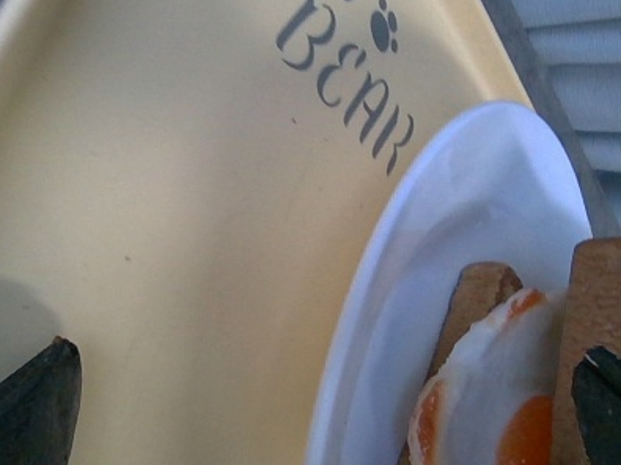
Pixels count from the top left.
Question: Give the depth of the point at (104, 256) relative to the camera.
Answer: approx. 11.1 centimetres

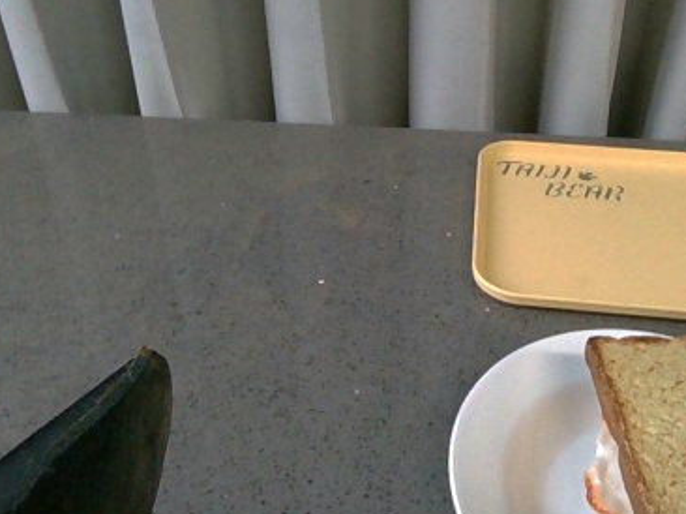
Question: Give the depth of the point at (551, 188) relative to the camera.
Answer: approx. 61.9 centimetres

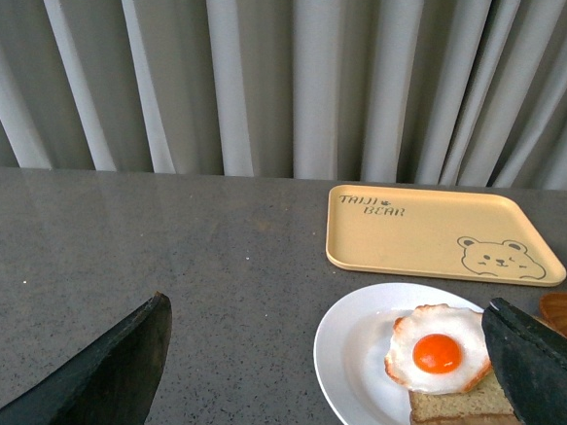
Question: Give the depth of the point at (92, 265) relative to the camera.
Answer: approx. 51.4 centimetres

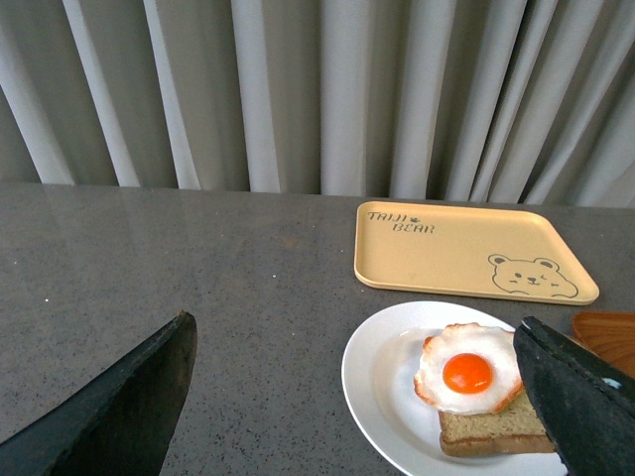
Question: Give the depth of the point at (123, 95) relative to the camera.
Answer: approx. 65.0 centimetres

